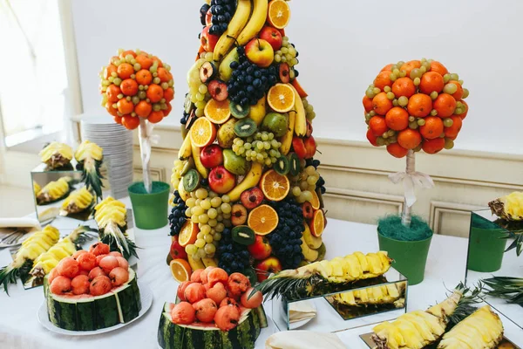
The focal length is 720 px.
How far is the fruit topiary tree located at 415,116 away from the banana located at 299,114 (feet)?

Looks like 0.9 ft.

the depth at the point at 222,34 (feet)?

Roughly 5.6 ft from the viewpoint.

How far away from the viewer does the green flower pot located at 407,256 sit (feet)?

Maybe 5.9 ft.

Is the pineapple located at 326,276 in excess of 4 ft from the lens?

Yes.

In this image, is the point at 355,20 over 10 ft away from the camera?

No.

